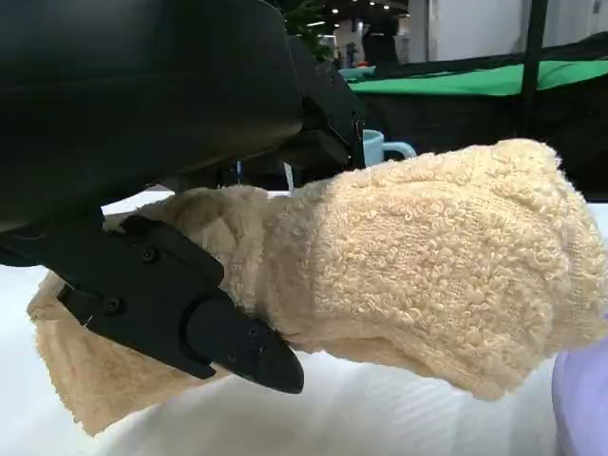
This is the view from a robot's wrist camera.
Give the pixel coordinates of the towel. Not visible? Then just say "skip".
x=427, y=275
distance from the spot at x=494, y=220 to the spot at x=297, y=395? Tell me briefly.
Approximately 14.4 cm.
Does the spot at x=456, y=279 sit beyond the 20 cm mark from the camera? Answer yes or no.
No.
